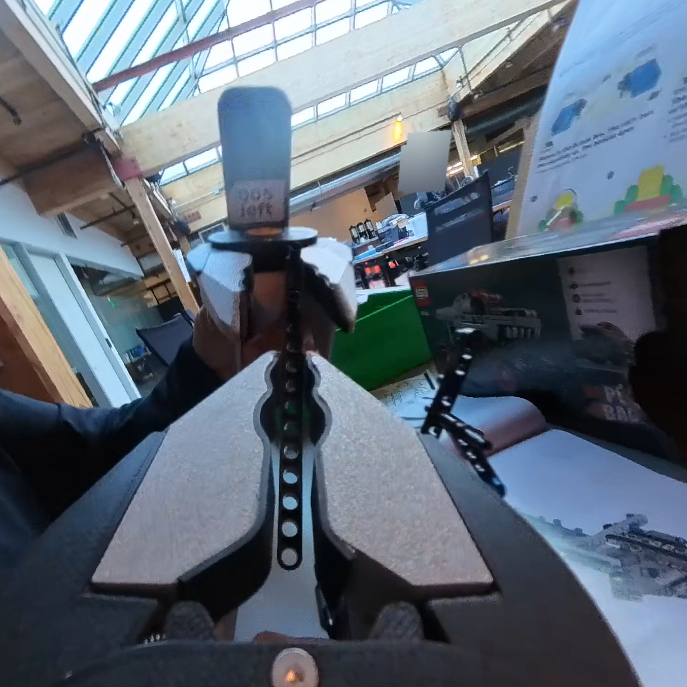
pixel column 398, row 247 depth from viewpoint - 434.2 centimeters
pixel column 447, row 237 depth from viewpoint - 202.9 centimeters
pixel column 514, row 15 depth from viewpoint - 581.7 centimeters
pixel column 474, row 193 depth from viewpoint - 180.6 centimeters
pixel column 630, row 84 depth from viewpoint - 43.4 centimeters
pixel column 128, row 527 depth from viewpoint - 6.4 centimeters
